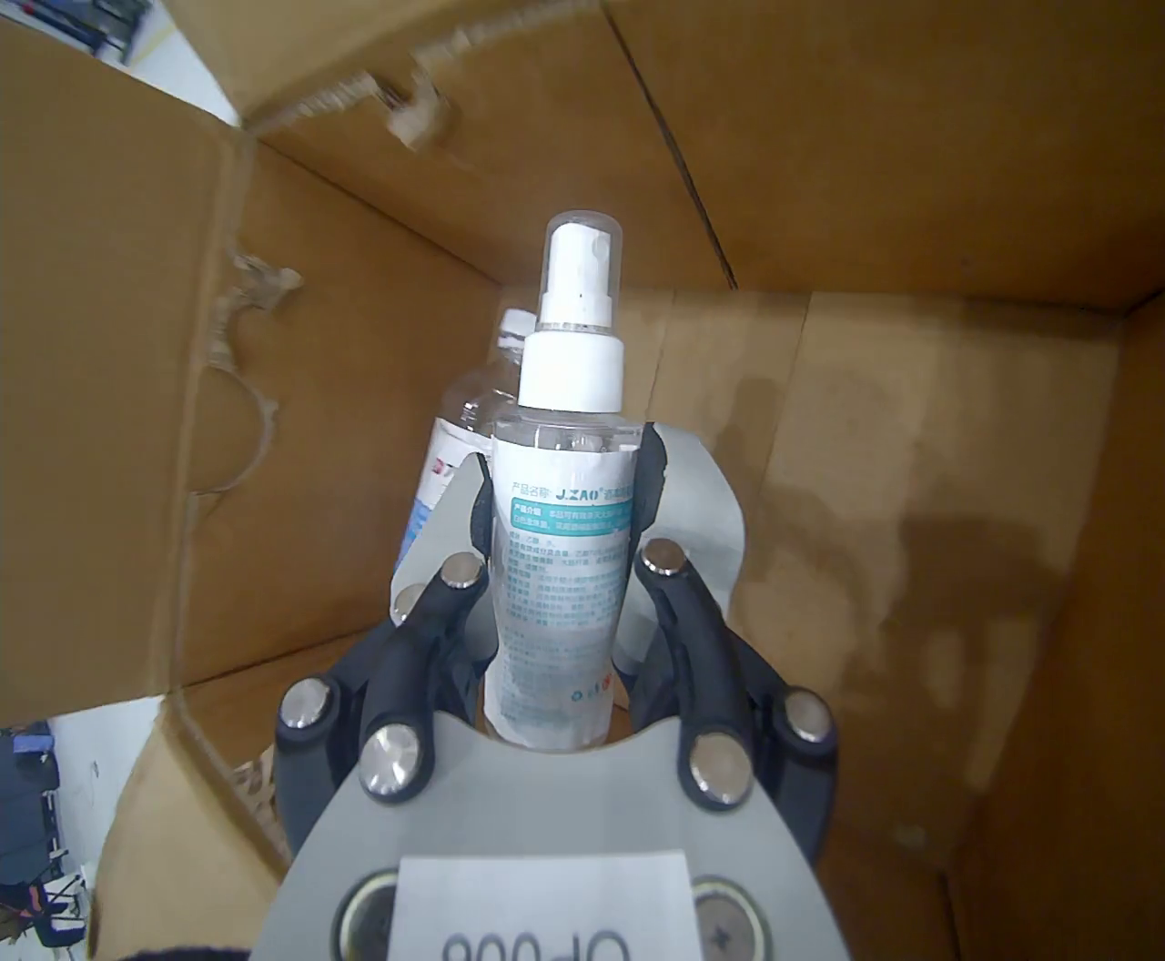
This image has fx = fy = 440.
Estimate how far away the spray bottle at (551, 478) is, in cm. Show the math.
Real span ≈ 3.4 cm
Edges: (492, 473), (631, 487)
Span in pixels = sqrt((631 - 492)^2 + (487 - 473)^2) = 140 px
Depth = focal length * real span / span in pixels = 440 * 3.4 / 140 = 10.7 cm
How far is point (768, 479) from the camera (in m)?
0.19
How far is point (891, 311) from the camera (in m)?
0.17
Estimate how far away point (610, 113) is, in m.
0.11
